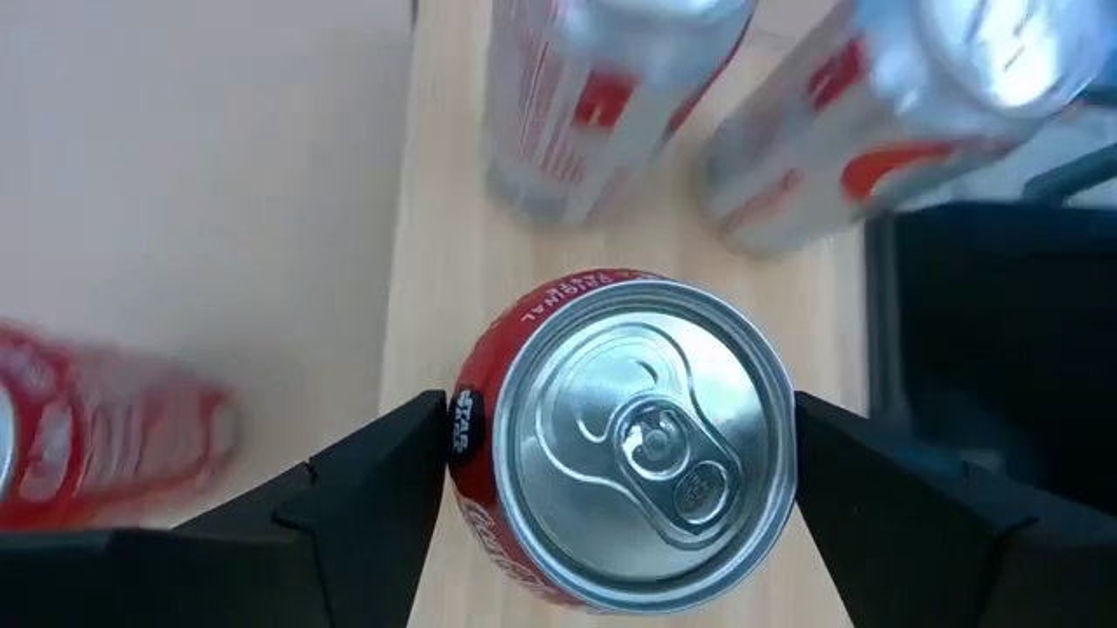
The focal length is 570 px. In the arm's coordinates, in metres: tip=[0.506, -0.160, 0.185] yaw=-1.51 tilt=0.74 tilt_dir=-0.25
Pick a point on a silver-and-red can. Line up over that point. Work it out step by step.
Silver-and-red can: at (117, 426)
Going straight down, the gripper lands at: (616, 419)
Gap right in the picture ≈ -0.116 m
Gap up in the picture ≈ 0.005 m
Picture right, in the arm's axes = (cos(yaw), sin(yaw)) = (cos(-1.51), sin(-1.51)) = (0.061, -0.998)
Picture up, in the arm's axes = (-sin(yaw), cos(yaw)) = (0.998, 0.061)
Move = gap right × picture right + gap up × picture up = -0.116 × (0.061, -0.998) + 0.005 × (0.998, 0.061) = (-0.002, 0.116) m
Goal = tip + move = (0.506, -0.160) + (-0.002, 0.116) = (0.504, -0.044) m
Distance to move = √((-0.002)² + 0.116²) = 0.116 m
Already lined up (within 0.02 m)? 0.116 ≥ 0.02, so no
